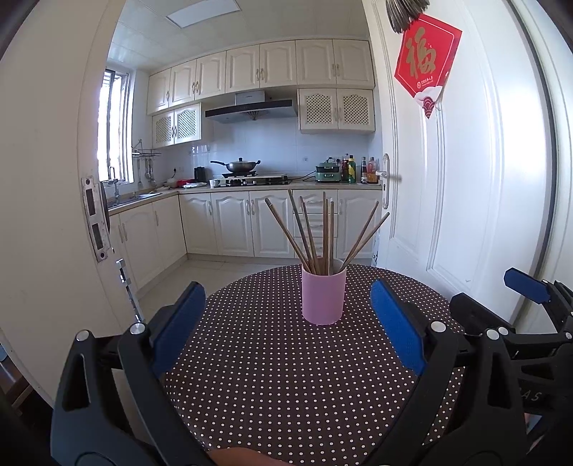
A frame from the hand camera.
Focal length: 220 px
sensor-to-white door near (466, 179) distance (cm) = 42
distance from the wok near (242, 166) to the red paper decoration near (426, 61) (cm) = 192
larger camera distance the round table near (287, 376) or the pink cup near (324, 298) = pink cup
the pink cup near (324, 298) distance from the white door near (466, 179) (cm) = 46
camera-to-spot at (216, 255) distance (cm) = 220
d(the spot at (446, 217), the round table near (287, 376)) (cm) = 57
